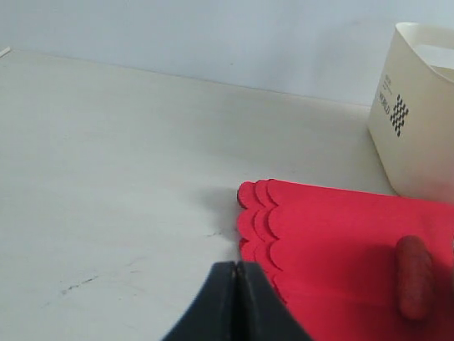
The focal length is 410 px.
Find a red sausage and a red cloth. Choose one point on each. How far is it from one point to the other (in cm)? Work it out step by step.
Red sausage: at (416, 282), depth ≈ 32.1 cm
Red cloth: at (323, 242), depth ≈ 37.4 cm
Offset in the image plane ≈ 6.4 cm
Depth offset = 37.4 - 32.1 = 5.3 cm
Straight-line distance = sqrt(offset in the image plane^2 + depth offset^2) = sqrt(6.4^2 + 5.3^2) = 8.3 cm
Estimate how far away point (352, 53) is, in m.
0.624
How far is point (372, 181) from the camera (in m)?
0.487
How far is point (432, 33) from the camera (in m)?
0.564
